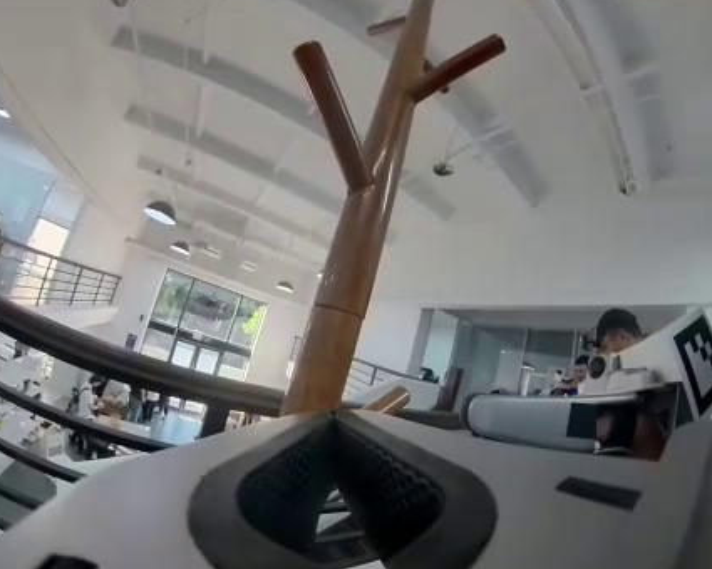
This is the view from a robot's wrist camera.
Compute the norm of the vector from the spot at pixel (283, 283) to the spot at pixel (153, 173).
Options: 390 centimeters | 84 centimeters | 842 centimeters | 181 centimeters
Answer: 390 centimeters
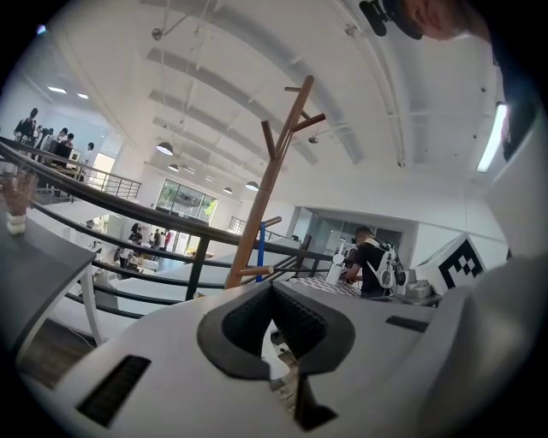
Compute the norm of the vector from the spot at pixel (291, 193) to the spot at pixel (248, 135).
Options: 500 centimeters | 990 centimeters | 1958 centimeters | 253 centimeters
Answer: 253 centimeters
